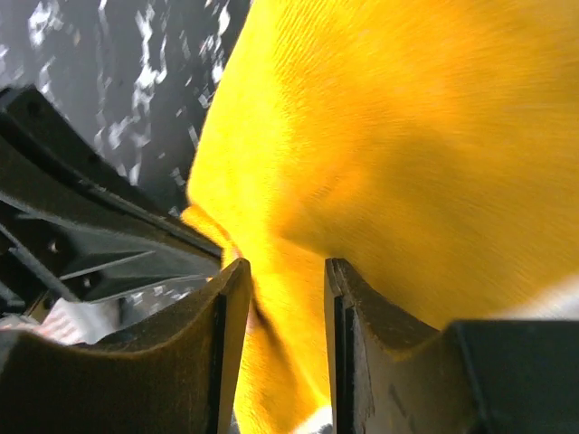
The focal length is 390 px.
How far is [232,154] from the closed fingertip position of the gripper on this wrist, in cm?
4.9

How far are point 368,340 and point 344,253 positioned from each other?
0.224ft

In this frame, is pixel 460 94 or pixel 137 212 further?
pixel 137 212

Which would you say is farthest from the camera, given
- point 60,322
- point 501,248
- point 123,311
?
point 60,322

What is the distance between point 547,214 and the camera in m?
0.100

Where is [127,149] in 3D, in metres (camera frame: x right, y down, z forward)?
(-0.107, -0.045, 0.265)

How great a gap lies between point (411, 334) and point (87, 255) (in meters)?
0.179

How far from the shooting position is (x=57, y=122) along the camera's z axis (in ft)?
0.617

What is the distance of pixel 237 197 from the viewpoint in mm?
166

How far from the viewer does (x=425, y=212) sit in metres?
0.122

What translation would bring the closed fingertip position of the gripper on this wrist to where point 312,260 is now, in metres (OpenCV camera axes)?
(0.011, -0.001, 0.010)

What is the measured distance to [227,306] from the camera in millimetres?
120

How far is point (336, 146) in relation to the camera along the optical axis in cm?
12.9

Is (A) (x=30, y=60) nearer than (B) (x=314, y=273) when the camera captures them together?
No

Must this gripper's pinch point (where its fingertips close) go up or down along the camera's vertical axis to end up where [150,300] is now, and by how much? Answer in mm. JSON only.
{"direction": "down", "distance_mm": 55}

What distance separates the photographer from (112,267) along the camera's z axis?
0.687ft

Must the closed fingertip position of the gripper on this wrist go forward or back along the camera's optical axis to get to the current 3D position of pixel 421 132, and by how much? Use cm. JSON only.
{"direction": "back", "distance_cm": 3.9}

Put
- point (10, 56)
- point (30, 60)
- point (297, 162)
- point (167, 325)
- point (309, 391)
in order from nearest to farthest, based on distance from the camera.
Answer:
point (167, 325)
point (297, 162)
point (309, 391)
point (30, 60)
point (10, 56)

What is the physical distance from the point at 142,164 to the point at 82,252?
78mm

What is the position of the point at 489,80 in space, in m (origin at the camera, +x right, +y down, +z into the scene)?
(0.050, -0.034, 0.095)

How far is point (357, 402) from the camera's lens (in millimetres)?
94

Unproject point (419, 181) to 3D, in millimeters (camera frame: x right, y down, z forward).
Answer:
(40, -11, 118)

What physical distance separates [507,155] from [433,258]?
0.040 meters

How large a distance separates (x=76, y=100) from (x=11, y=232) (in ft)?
0.494

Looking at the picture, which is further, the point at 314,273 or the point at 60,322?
the point at 60,322

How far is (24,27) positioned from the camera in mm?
303

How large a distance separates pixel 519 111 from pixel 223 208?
0.123 m
